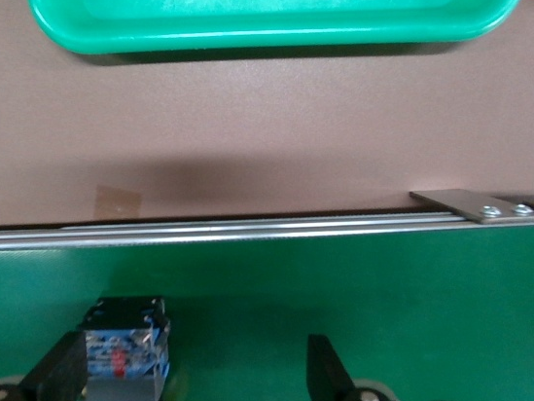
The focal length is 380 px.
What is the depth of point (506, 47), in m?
0.217
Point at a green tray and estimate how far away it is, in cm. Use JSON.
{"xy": [89, 11], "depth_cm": 21.3}
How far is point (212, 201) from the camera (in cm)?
24.2
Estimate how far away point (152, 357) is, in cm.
19.0
